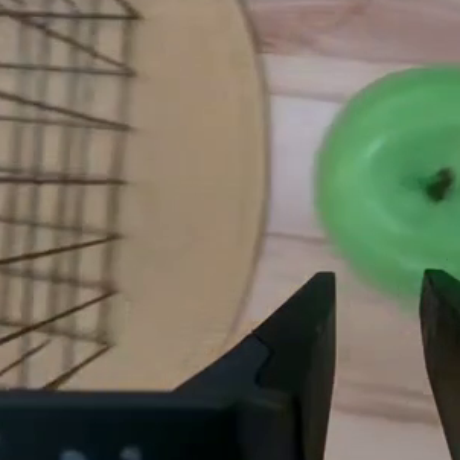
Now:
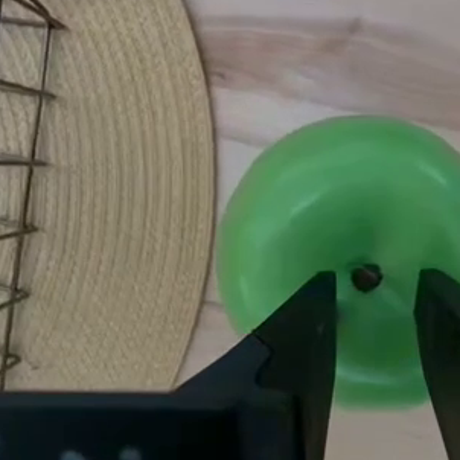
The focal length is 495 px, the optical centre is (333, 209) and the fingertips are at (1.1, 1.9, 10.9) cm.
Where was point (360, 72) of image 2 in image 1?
[384, 29]
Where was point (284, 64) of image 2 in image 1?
[319, 29]
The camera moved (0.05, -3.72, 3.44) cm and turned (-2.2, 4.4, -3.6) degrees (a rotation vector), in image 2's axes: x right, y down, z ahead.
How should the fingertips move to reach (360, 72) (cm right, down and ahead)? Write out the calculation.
Match in image 1: (384, 29)
Lens distortion: small
Without the rotation = (384, 29) rotated by (2.2, -4.4, 3.6) degrees = (358, 11)
Shift in y = 11 - 72 = -61 px
Pixels from centre = 11 - 209 = -198 px
Depth = (focal length · move down - pixels from centre · move ahead) / shift = (495 · (-3.72) - (-198) · 3.44) / (-61) = (-1841.4 - (-681.12)) / (-61) = -1160.28 / (-61) = 19.0 cm
Right of the camera = (x - centre x) · depth / focal length = (360 - 333) · 19.0 / 495 = 1.0 cm
Down from the camera = (y - centre y) · depth / focal length = (72 - 209) · 19.0 / 495 = -5.3 cm
From the fingertips = (right, down, depth) - fingertips = (1.0, -5.3, 19.0) - (1.1, 1.9, 10.9) = (-0.1, -7.2, 8.1) cm
Between the fingers? no
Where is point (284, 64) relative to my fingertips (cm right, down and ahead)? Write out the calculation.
Match in image 1: (319, 29)
Lens distortion: small
Without the rotation = (319, 29) rotated by (2.2, -4.4, 3.6) degrees = (293, 5)
Shift in y = 5 - 64 = -59 px
Pixels from centre = 5 - 209 = -204 px
Depth = (focal length · move down - pixels from centre · move ahead) / shift = (495 · (-3.72) - (-204) · 3.44) / (-59) = (-1841.4 - (-701.76)) / (-59) = -1139.64 / (-59) = 19.3 cm
Right of the camera = (x - centre x) · depth / focal length = (284 - 333) · 19.3 / 495 = -1.9 cm
Down from the camera = (y - centre y) · depth / focal length = (64 - 209) · 19.3 / 495 = -5.7 cm
From the fingertips = (right, down, depth) - fingertips = (-1.9, -5.7, 19.3) - (1.1, 1.9, 10.9) = (-3.0, -7.6, 8.4) cm
Between the fingers? no
